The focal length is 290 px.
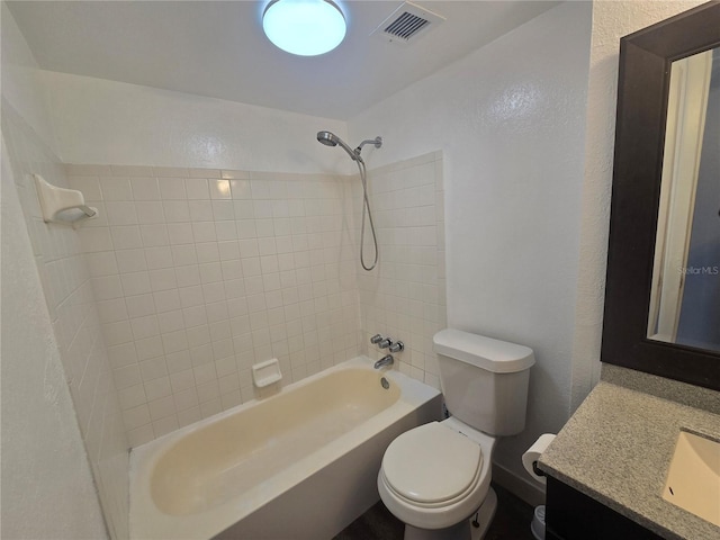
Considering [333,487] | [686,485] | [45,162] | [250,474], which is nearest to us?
[686,485]

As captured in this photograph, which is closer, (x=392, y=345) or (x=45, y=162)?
(x=45, y=162)

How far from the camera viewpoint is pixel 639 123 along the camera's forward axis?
0.79 metres

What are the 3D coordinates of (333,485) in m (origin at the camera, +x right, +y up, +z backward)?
(-0.12, -1.02, -1.39)

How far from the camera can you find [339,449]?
56.0 inches

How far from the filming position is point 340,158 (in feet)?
7.02

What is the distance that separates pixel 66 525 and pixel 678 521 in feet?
3.68

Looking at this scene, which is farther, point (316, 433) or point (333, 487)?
point (316, 433)

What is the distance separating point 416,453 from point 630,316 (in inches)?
37.7

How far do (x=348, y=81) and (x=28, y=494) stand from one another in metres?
1.80

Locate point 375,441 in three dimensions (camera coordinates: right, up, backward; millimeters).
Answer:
(78, -886, -1517)

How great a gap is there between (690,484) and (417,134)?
5.50 feet

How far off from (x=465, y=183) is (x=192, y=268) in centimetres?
156

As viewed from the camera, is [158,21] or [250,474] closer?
[158,21]

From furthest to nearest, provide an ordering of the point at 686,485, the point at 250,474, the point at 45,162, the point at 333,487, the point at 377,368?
1. the point at 377,368
2. the point at 250,474
3. the point at 333,487
4. the point at 45,162
5. the point at 686,485

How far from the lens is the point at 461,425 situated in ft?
4.79

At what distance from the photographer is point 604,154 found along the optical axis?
0.87 m

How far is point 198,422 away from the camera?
1748 millimetres

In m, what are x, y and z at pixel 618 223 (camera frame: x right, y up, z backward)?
(0.75, 0.14, -0.85)

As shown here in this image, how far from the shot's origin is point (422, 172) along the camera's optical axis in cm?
169

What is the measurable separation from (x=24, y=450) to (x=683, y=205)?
1471 mm

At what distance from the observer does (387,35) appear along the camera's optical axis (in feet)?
3.95

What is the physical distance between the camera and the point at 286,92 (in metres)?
1.65
